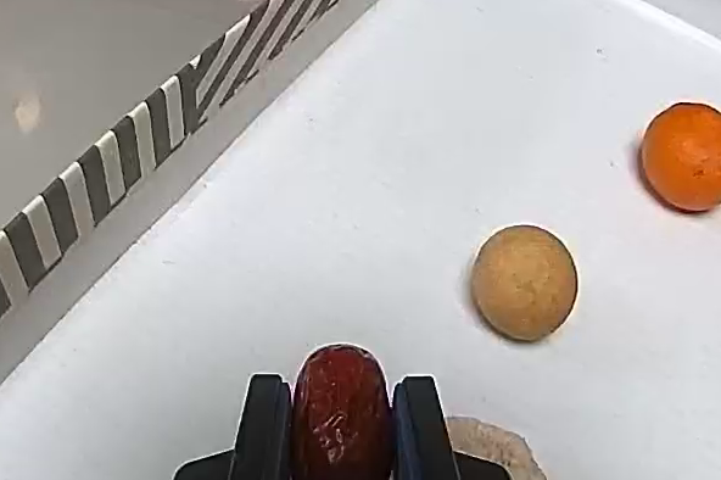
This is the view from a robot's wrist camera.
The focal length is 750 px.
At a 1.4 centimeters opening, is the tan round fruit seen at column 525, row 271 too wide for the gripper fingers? Yes
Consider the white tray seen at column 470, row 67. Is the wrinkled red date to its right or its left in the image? Left
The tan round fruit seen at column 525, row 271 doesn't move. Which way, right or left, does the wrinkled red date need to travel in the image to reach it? Right
